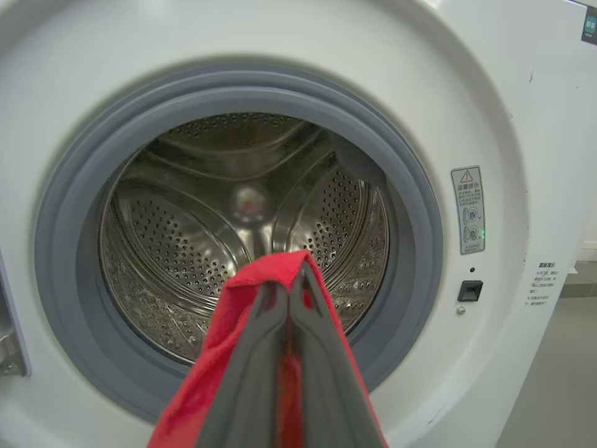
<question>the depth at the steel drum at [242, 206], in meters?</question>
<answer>0.514m</answer>
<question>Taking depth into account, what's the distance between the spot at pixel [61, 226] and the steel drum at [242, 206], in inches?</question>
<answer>13.0in</answer>
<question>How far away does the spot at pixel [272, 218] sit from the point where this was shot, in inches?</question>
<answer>20.8in</answer>
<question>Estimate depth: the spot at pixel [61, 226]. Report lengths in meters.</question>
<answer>0.190m</answer>
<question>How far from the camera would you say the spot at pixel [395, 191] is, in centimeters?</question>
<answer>24.4cm</answer>
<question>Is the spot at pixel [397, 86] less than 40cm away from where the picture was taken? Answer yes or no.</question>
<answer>Yes</answer>
